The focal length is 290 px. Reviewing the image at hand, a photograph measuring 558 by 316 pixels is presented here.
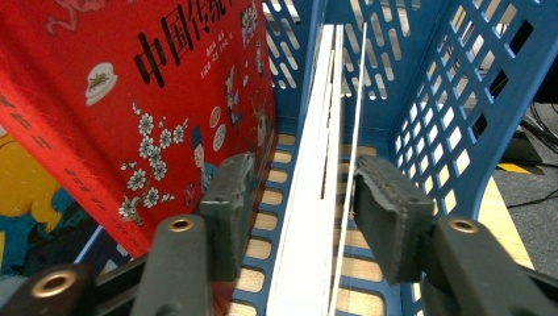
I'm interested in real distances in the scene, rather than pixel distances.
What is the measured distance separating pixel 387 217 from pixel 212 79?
9.7 cm

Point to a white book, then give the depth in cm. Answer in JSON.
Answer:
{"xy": [316, 198], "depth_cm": 9.1}

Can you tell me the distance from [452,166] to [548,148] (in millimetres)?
1425

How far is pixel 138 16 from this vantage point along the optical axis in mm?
81

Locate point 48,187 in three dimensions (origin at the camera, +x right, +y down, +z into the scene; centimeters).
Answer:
(-12.0, 1.6, 14.8)

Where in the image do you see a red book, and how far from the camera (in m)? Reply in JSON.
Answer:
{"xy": [132, 112], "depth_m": 0.082}

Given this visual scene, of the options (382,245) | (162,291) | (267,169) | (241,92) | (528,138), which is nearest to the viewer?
(162,291)

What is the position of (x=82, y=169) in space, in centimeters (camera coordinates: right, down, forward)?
(-4.8, 0.3, 7.0)

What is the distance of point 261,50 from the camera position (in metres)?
0.205

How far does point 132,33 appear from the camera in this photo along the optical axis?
0.261ft

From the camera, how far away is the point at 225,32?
5.56 inches

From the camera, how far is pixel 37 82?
56 millimetres

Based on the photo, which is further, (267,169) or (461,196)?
(267,169)

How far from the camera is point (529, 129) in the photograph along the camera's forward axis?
1172 mm

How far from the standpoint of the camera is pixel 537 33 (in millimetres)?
105

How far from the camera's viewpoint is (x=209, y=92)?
130 millimetres

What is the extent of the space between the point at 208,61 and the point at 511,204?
1.215 metres

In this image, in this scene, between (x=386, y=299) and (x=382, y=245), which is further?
(x=386, y=299)

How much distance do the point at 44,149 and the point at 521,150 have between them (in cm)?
144.9
